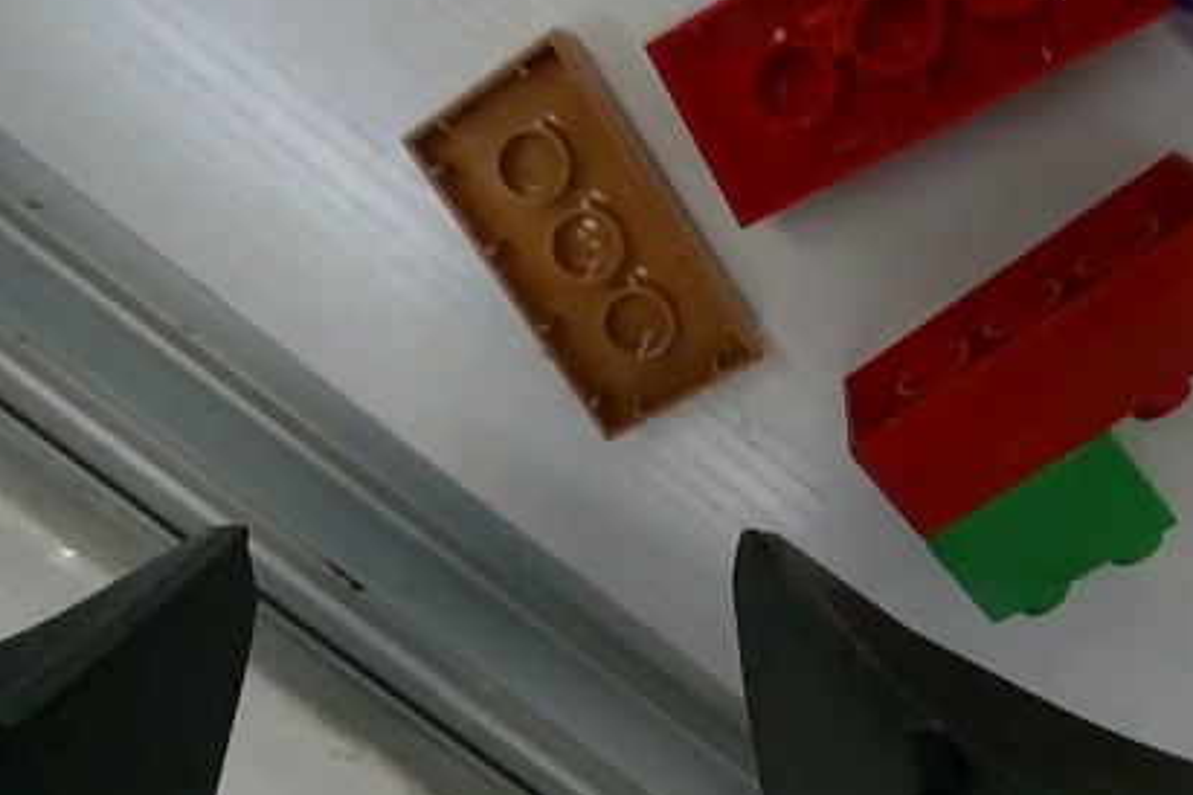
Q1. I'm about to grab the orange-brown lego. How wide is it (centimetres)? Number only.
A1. 3

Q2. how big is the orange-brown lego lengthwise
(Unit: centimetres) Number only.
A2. 6

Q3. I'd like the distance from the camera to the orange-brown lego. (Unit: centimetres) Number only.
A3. 19

